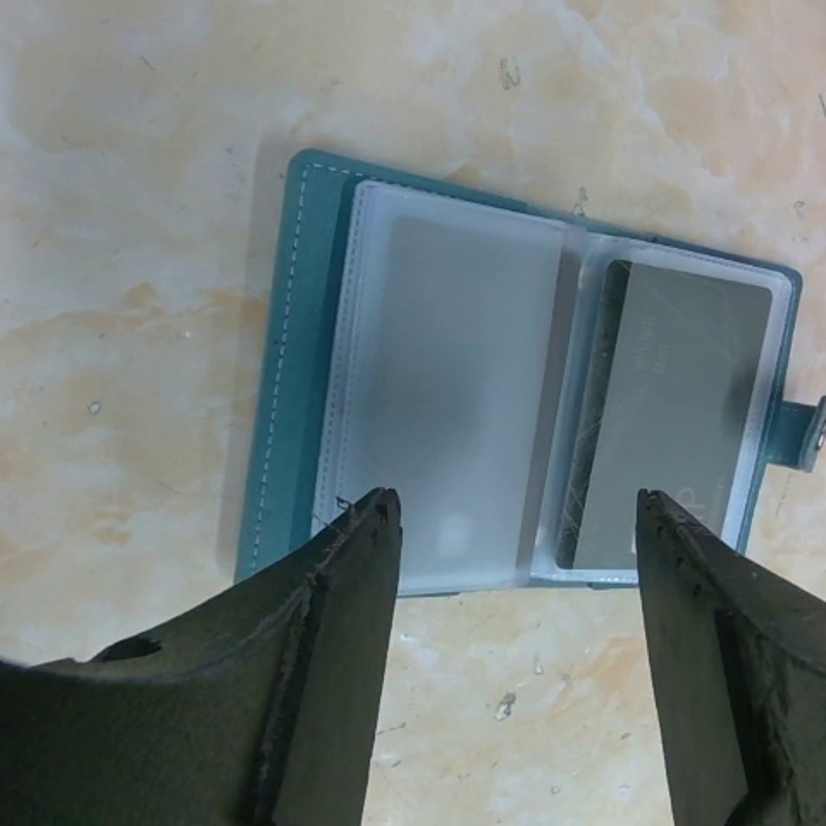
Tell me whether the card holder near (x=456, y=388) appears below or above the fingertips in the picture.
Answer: above
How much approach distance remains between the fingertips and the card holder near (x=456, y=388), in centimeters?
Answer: 3.8 centimeters
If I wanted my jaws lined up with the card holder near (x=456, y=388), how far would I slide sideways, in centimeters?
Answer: 1.4 centimeters left
